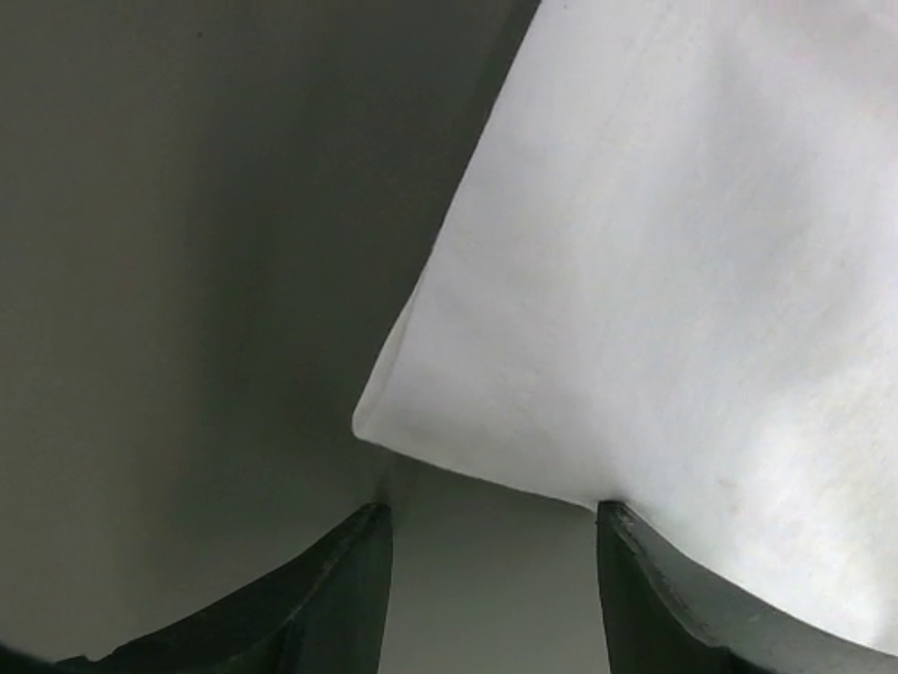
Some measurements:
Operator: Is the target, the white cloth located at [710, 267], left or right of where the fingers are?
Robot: right
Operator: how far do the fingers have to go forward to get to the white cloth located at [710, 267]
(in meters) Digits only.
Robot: 0.029
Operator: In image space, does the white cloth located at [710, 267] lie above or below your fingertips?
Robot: above
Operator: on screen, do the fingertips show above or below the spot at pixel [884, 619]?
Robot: above
